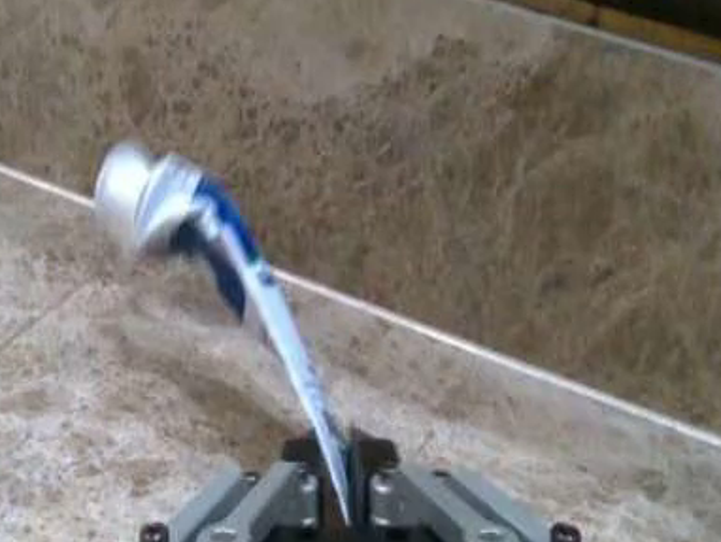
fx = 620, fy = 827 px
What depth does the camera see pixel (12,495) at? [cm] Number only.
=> 19.4
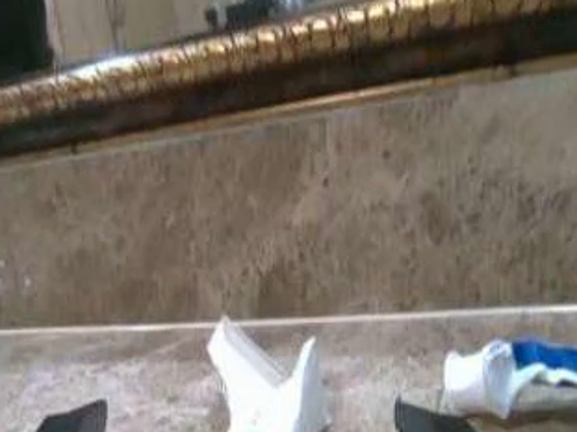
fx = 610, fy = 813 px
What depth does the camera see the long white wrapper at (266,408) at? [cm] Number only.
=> 33.9
